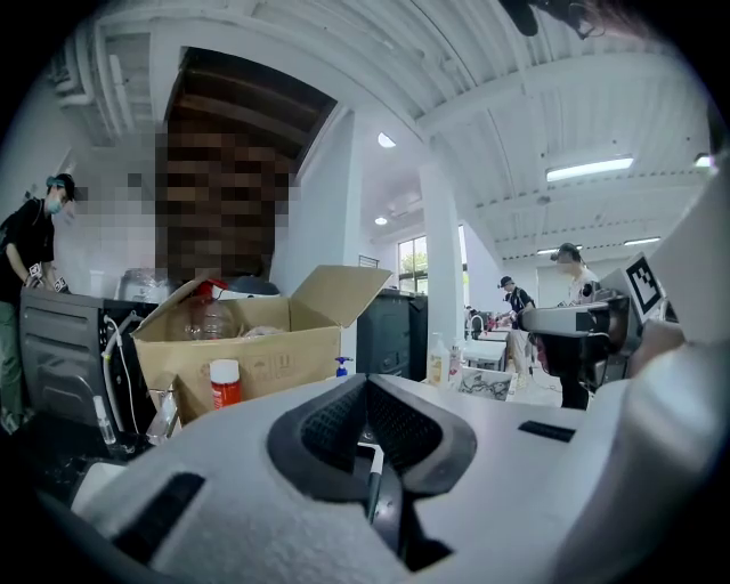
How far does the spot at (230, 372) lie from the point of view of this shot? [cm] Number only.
27.0

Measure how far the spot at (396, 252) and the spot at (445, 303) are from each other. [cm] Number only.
522.7

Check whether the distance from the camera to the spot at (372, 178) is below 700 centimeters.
Yes

